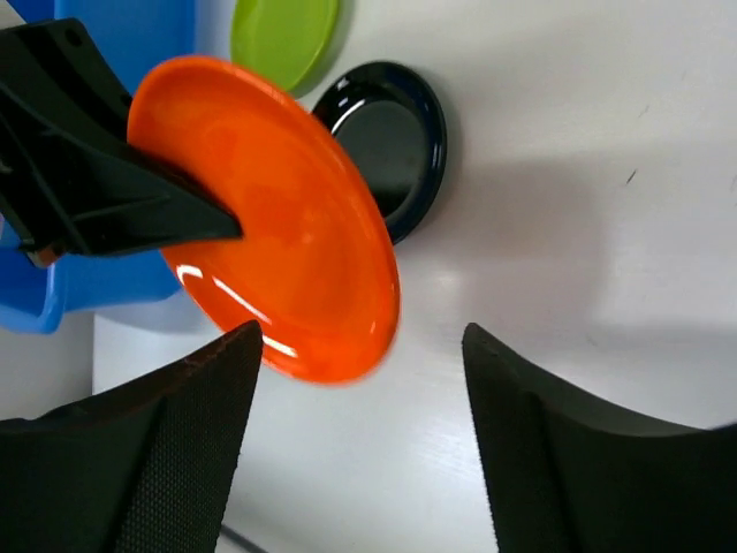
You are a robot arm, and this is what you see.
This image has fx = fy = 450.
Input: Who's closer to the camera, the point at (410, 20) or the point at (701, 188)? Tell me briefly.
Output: The point at (701, 188) is nearer the lens.
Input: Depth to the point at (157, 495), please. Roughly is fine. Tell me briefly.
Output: 8 centimetres, roughly.
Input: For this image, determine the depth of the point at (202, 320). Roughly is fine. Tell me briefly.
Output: The camera is 52 centimetres from the point at (202, 320).
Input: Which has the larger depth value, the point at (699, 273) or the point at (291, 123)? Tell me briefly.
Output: The point at (699, 273) is further.
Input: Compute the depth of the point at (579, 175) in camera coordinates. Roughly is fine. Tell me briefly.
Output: Looks like 27 centimetres.
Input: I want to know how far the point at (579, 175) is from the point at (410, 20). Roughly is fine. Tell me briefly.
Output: That's roughly 18 centimetres.
